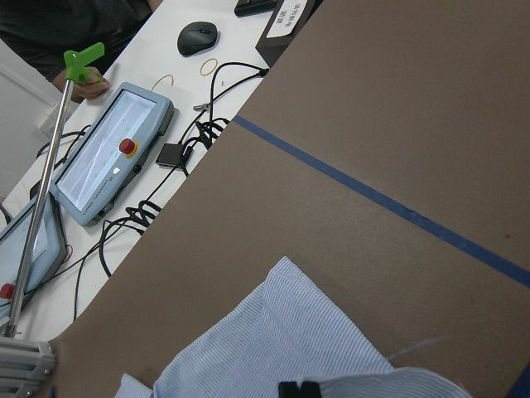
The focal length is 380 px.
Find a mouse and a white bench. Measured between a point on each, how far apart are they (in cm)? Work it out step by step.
Mouse: pixel (196, 37), depth ≈ 82.3 cm
White bench: pixel (207, 91), depth ≈ 75.4 cm
Offset in the image plane ≈ 13.9 cm
Depth offset = 82.3 - 75.4 = 6.9 cm
Distance = √(offset in the image plane² + depth offset²) = √(13.9² + 6.9²) = 15.5 cm
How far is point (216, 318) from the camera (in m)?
0.38
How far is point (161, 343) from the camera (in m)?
0.41
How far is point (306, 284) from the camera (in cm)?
33.5
